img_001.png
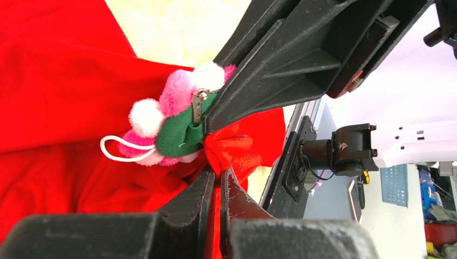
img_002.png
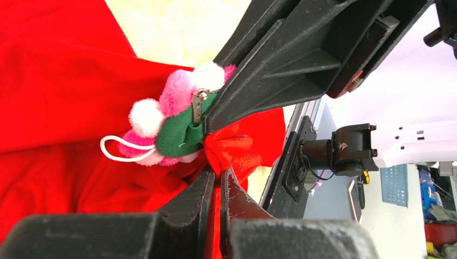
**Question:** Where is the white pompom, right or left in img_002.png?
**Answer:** left

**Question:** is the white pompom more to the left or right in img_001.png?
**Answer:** left

